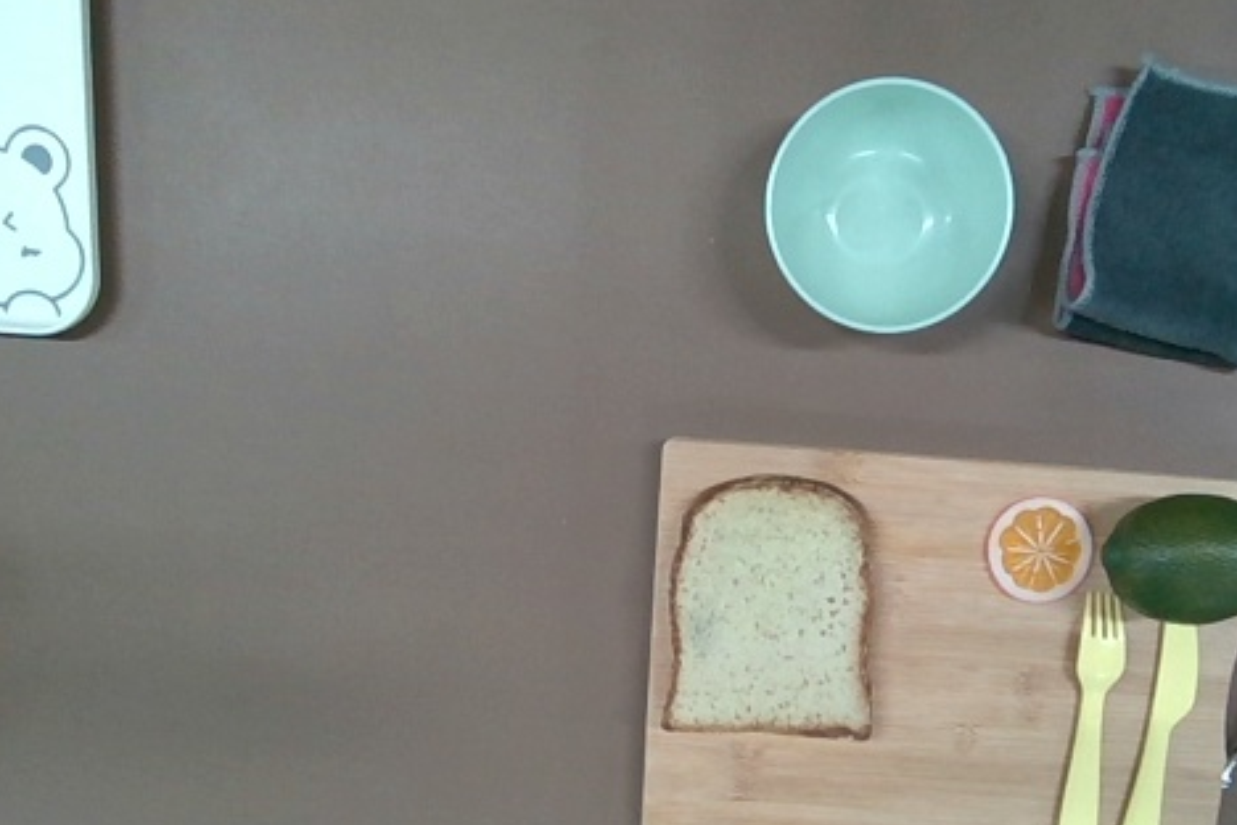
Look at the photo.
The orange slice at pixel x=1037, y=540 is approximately 0.057 m in width.
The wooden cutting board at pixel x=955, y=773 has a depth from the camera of 0.580 m.
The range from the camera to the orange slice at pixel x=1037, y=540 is 0.553 m.
